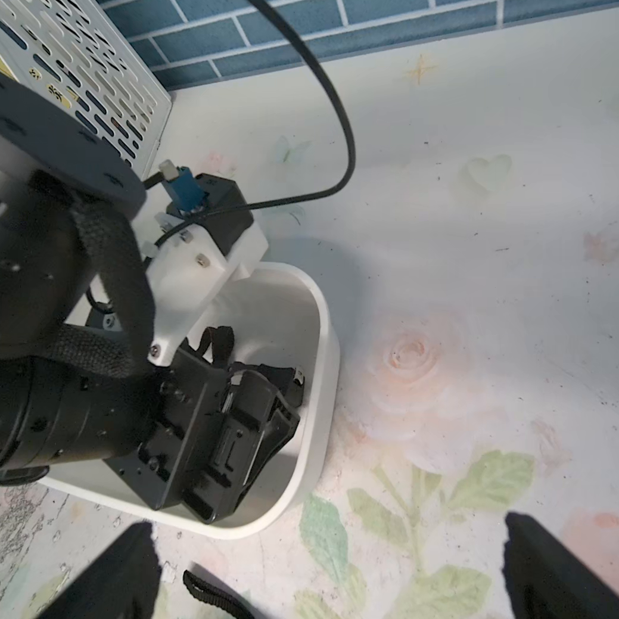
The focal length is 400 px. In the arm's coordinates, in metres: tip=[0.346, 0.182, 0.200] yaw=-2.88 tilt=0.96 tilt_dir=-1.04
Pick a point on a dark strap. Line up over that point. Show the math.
Dark strap: at (201, 588)
Where the gripper would land: (426, 521)
Offset right in the picture ≈ -0.160 m
Offset up in the picture ≈ -0.043 m
Picture right, in the arm's axes = (cos(yaw), sin(yaw)) = (cos(-2.88), sin(-2.88)) = (-0.966, -0.259)
Picture up, in the arm's axes = (-sin(yaw), cos(yaw)) = (0.259, -0.966)
Move = offset right × picture right + offset up × picture up = -0.160 × (-0.966, -0.259) + (-0.043) × (0.259, -0.966) = (0.143, 0.083) m
Goal = tip + move = (0.346, 0.182) + (0.143, 0.083) = (0.489, 0.265) m
Distance to move = √(0.143² + 0.083²) = 0.165 m
Lined up to begin with (within 0.02 m)? 0.165 ≥ 0.02, so no
